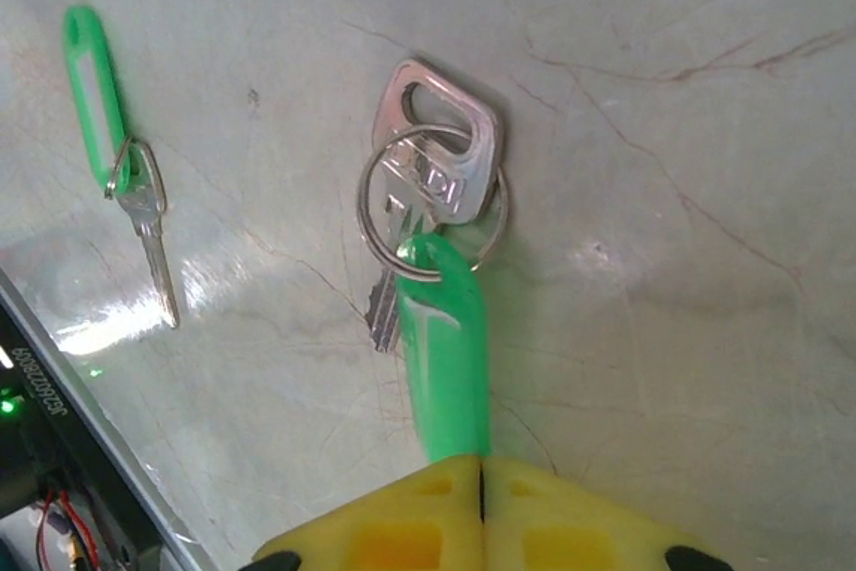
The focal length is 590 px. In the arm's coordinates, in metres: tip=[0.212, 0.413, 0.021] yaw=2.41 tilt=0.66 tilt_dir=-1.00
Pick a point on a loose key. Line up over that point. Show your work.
Loose key: at (142, 205)
Spot straight below the gripper: (512, 460)
Error right in the picture ≈ -0.118 m
Error up in the picture ≈ 0.033 m
Picture right, in the arm's axes = (cos(yaw), sin(yaw)) = (cos(2.41), sin(2.41)) = (-0.744, 0.668)
Picture up, in the arm's axes = (-sin(yaw), cos(yaw)) = (-0.668, -0.744)
Move = error right · picture right + error up · picture up = -0.118 · (-0.744, 0.668) + 0.033 · (-0.668, -0.744) = (0.066, -0.103) m
Target = tip + move = (0.212, 0.413) + (0.066, -0.103) = (0.278, 0.310) m
Length of the move = √(0.066² + (-0.103)²) = 0.122 m
Lined up before the move (within 0.02 m)? 0.122 ≥ 0.02, so no
